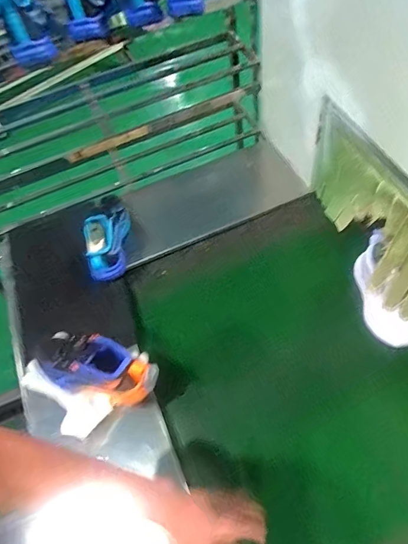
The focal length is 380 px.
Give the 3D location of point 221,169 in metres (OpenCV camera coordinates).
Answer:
(0.052, -0.282, 1.061)

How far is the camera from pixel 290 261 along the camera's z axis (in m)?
0.977

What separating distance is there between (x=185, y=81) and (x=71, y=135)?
1.228 feet

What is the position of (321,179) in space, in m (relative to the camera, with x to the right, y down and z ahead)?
(0.280, -0.219, 0.885)

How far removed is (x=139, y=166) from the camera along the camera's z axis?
1321 mm

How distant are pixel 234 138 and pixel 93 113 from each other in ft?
1.445

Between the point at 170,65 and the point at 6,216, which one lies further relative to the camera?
the point at 6,216

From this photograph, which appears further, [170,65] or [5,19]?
[170,65]

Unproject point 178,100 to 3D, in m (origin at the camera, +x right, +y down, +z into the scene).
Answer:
(-0.071, -0.508, 1.164)

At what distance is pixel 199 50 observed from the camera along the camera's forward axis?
3.881 feet

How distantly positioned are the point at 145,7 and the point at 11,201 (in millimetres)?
759

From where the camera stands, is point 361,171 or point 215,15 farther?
point 215,15

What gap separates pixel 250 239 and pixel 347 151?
12.33 inches

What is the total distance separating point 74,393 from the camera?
2.386 ft

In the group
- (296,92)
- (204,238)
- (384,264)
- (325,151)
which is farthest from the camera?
(296,92)

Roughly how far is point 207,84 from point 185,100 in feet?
0.269

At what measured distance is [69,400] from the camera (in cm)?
72.3

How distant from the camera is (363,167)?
71.2 centimetres

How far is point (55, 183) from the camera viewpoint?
129.2cm

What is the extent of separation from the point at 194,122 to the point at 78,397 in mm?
948

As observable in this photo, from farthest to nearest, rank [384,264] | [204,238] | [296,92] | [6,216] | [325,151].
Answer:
[6,216] > [296,92] > [204,238] > [325,151] > [384,264]

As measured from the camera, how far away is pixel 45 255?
3.911ft

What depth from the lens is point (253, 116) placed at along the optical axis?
1.196 metres
